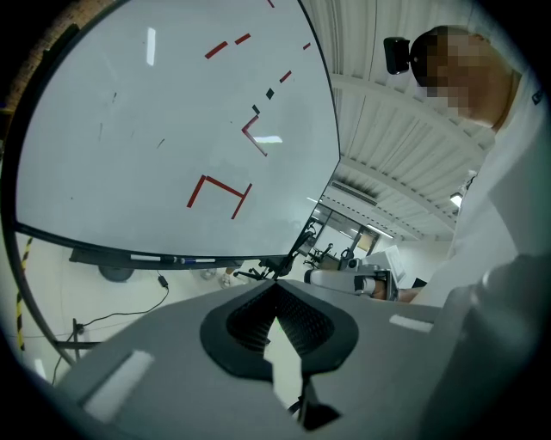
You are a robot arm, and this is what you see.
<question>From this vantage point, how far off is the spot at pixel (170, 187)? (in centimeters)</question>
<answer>The depth is 21.4 centimeters.</answer>
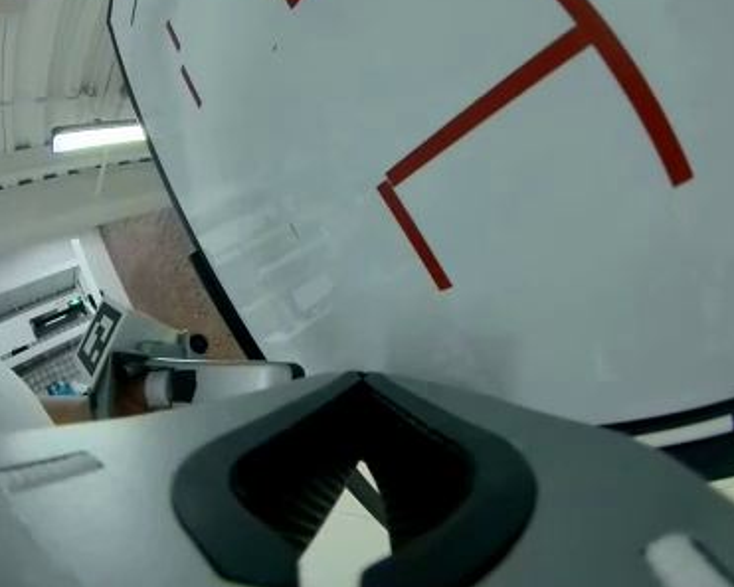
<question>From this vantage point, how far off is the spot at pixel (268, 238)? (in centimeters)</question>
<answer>The depth is 29.6 centimeters.</answer>
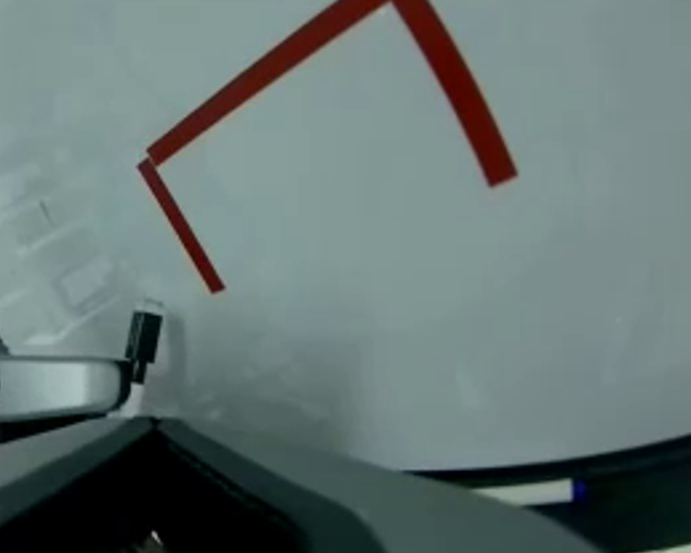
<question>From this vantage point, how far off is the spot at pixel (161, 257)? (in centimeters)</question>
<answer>The depth is 21.0 centimeters.</answer>
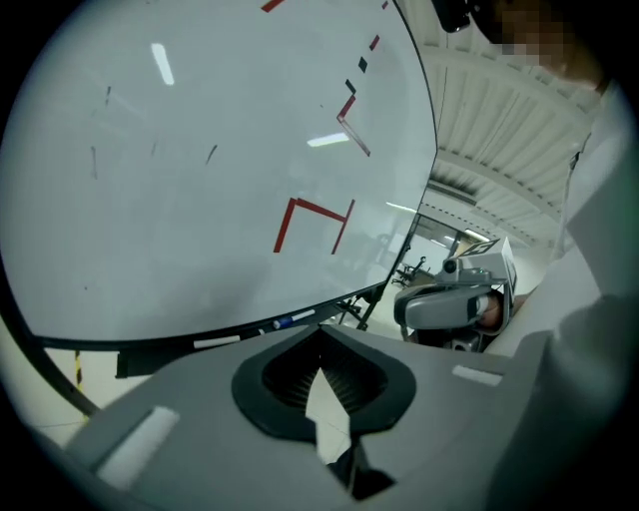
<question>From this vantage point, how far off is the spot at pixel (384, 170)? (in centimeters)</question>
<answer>The depth is 33.6 centimeters.</answer>
